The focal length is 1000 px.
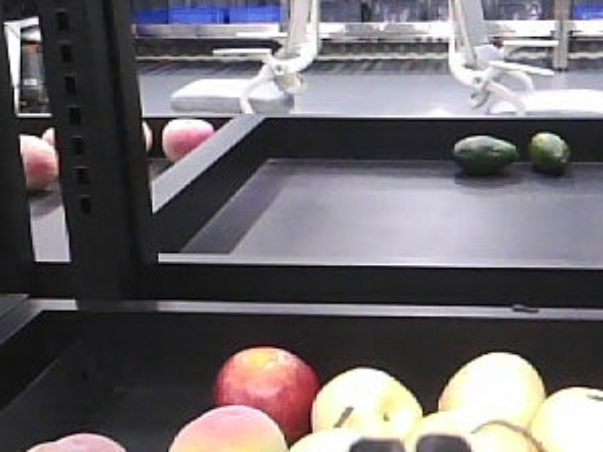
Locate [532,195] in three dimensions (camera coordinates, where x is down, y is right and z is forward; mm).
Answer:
(-41, 310, 1332)

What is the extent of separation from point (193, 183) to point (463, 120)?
527 mm

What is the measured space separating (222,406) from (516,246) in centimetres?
53.0

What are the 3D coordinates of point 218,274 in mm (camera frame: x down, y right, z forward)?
(44, -74, 902)

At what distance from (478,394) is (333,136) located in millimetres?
952

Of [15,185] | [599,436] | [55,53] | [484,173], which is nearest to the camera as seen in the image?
[599,436]

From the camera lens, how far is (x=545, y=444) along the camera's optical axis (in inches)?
23.62

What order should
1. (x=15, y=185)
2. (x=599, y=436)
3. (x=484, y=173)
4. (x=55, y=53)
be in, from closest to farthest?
(x=599, y=436) → (x=55, y=53) → (x=15, y=185) → (x=484, y=173)

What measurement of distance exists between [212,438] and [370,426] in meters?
0.10

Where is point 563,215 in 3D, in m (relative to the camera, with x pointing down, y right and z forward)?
(-0.013, 0.326, 1.233)

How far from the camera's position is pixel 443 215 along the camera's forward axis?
1251 mm

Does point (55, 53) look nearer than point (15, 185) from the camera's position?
Yes

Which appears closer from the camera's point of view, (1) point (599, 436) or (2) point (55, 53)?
(1) point (599, 436)

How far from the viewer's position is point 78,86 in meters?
0.81

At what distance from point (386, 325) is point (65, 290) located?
1.062 ft

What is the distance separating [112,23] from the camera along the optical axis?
0.84 metres

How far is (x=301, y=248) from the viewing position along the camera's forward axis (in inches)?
45.22

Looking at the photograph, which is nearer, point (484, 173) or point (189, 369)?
point (189, 369)

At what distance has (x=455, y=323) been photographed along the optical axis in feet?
2.53

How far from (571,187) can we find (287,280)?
0.62 m

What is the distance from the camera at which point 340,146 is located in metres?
1.57

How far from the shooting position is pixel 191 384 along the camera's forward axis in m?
0.83

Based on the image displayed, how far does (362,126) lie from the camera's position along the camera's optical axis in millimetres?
1561
